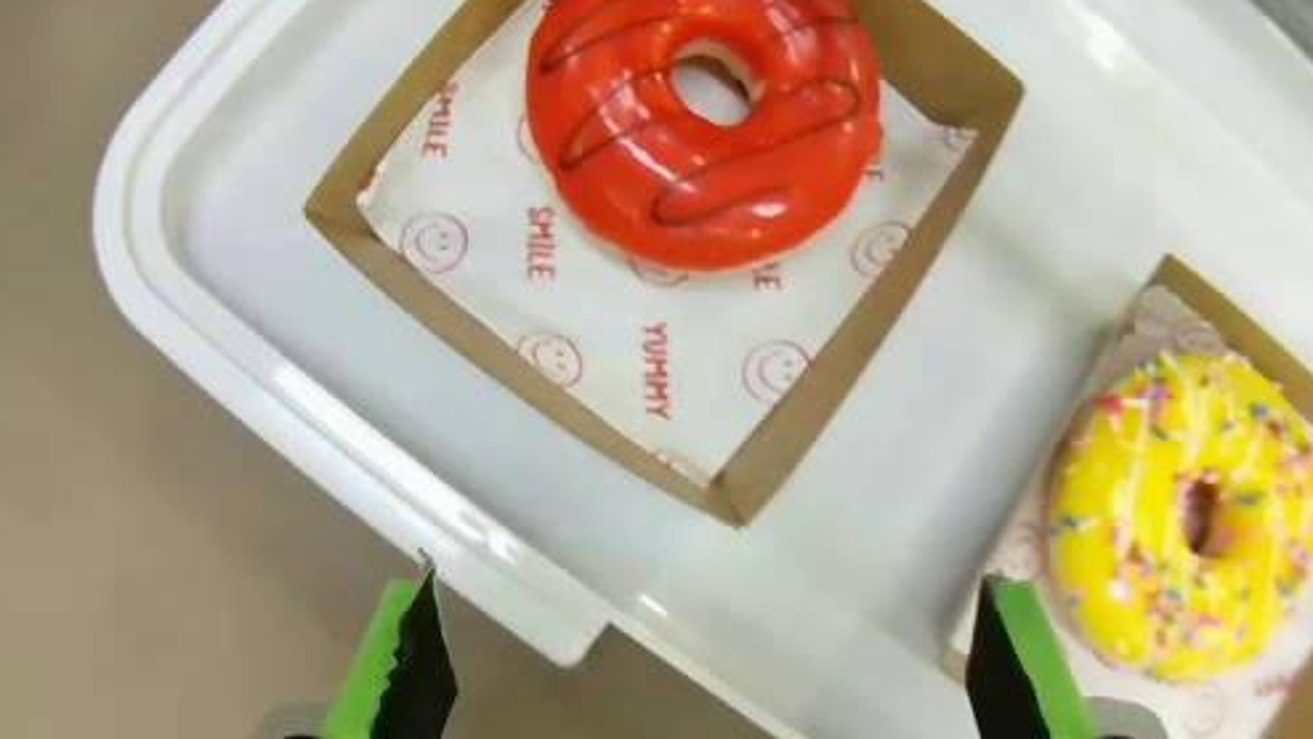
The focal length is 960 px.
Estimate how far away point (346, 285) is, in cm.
23.7
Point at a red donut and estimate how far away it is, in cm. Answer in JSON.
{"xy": [684, 192], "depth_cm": 22.5}
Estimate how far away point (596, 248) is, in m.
0.249
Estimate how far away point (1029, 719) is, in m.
0.108
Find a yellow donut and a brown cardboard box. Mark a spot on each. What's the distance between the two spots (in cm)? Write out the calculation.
Yellow donut: pixel (1186, 474), depth ≈ 23.0 cm
Brown cardboard box: pixel (958, 86), depth ≈ 25.3 cm
Gap across the image ≈ 12.0 cm
Depth gap = 25.3 - 23.0 = 2.3 cm
Straight-line distance = √(gap across the image² + depth gap²) = √(12.0² + 2.3²) = 12.2 cm
